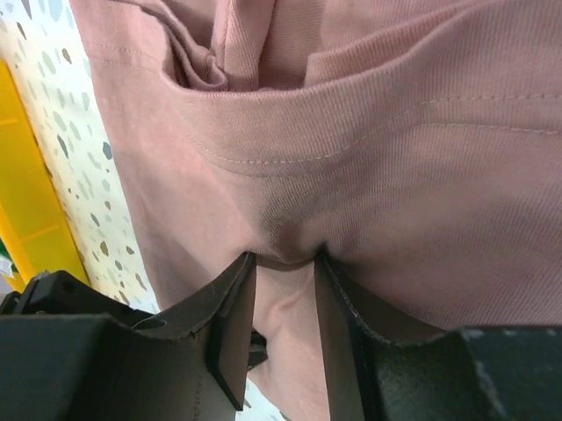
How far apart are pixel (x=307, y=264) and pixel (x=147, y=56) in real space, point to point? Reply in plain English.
113 millimeters or so.
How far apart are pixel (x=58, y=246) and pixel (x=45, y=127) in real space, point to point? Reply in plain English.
153 millimeters or so.
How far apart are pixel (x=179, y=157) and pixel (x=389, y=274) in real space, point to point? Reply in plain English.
111 millimeters or so.
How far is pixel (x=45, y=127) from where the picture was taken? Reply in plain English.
The depth is 313 millimeters.
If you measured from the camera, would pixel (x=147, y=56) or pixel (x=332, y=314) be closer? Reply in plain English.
Pixel (x=332, y=314), by the look of it.
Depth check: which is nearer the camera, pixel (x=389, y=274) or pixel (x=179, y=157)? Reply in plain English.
Pixel (x=389, y=274) is nearer the lens.
